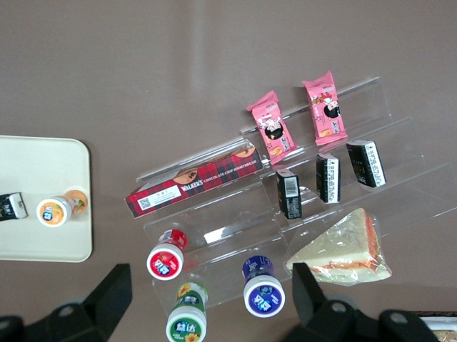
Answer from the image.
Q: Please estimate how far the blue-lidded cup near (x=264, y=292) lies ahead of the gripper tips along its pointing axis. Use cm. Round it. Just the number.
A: 20
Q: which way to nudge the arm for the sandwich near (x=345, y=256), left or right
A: right
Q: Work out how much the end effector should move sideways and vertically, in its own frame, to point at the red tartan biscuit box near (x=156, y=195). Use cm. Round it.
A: left 12, down 3
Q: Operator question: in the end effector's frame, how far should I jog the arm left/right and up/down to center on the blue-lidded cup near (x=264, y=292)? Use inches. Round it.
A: right 2, down 5
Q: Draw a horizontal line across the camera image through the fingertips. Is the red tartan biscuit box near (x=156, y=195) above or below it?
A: above
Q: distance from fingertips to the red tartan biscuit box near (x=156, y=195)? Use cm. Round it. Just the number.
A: 33
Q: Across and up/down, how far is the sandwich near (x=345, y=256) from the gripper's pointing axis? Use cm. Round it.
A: right 16, down 9
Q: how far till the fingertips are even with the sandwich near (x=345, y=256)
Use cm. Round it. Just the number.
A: 20
